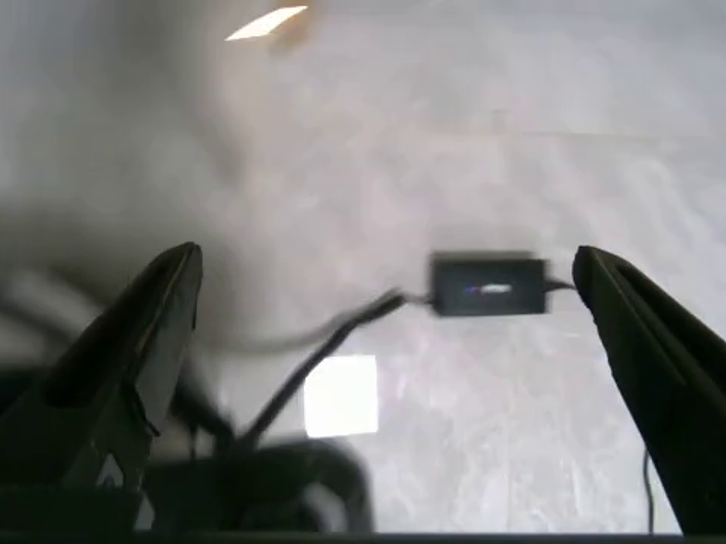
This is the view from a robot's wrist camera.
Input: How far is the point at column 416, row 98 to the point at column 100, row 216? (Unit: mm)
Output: 528
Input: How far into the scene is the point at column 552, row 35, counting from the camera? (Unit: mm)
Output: 882
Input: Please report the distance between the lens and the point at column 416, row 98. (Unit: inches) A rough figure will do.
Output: 32
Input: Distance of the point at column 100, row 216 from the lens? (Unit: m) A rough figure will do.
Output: 0.72
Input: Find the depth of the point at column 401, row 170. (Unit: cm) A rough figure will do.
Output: 81
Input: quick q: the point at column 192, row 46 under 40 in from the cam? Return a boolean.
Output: true
